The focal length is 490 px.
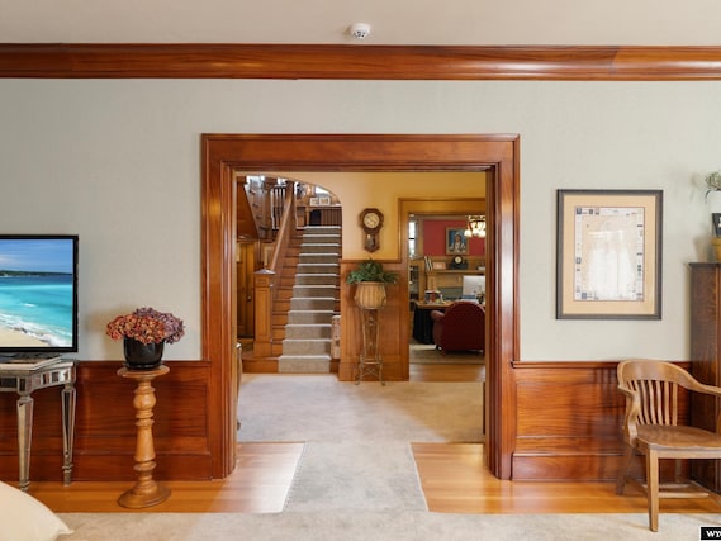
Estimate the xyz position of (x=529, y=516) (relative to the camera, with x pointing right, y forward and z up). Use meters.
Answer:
(0.95, 2.76, -1.38)

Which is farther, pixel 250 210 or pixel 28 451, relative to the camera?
pixel 250 210

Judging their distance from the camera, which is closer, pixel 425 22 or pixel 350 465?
pixel 425 22

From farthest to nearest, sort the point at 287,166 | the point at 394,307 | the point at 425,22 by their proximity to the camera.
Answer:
the point at 394,307 → the point at 287,166 → the point at 425,22

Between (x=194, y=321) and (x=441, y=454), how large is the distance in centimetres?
205

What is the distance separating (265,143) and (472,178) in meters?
4.16

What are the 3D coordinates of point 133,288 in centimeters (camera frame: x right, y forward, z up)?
(-149, 323, -12)

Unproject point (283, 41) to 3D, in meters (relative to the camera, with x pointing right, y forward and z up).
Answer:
(-0.48, 3.06, 1.43)

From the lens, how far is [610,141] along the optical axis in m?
3.22

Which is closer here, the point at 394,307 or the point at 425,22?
the point at 425,22

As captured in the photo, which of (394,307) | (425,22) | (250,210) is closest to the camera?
(425,22)

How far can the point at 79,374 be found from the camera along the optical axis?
3.22 m

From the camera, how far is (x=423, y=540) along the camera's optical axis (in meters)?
2.51

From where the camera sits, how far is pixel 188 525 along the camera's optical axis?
267cm

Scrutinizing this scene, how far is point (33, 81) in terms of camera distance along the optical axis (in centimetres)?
322

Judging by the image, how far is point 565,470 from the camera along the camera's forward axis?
3.20 meters

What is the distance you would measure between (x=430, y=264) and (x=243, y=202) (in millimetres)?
4898

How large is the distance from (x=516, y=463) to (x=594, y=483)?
51 cm

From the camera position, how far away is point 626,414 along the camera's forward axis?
280 centimetres

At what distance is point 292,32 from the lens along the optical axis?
2932 millimetres

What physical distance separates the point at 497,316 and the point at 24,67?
3472 mm

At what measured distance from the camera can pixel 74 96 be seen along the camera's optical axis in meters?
3.23

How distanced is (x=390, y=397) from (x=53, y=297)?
3.53 metres
